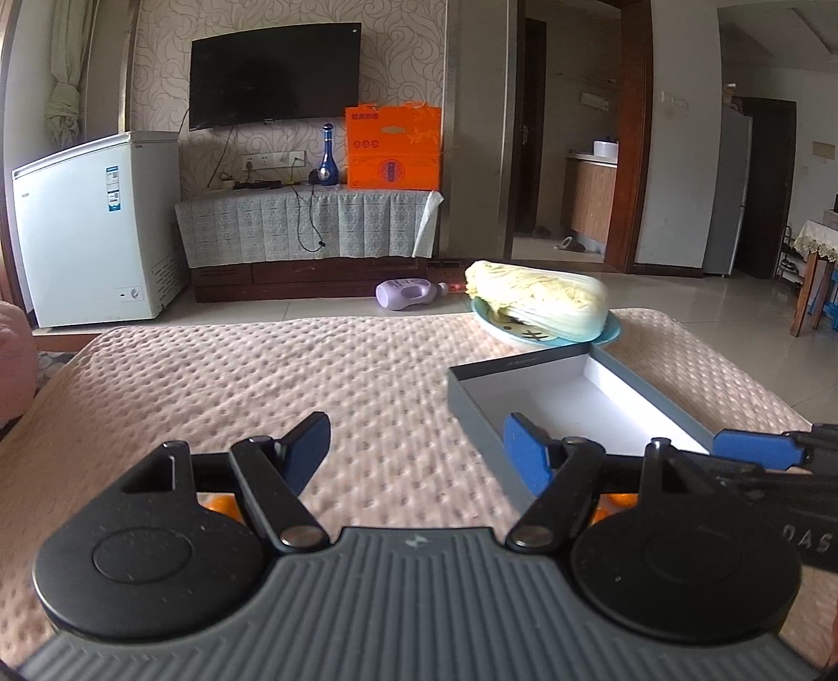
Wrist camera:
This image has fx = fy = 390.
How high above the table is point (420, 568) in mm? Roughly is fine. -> 174
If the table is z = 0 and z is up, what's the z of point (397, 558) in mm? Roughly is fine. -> 174
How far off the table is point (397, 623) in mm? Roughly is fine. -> 176
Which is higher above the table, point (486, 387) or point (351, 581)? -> point (351, 581)
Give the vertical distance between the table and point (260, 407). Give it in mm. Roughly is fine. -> 0
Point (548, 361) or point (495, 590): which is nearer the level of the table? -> point (548, 361)
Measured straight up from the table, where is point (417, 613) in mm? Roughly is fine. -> 175
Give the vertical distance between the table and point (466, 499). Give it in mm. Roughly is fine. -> 0
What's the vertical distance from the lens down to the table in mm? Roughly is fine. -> 227
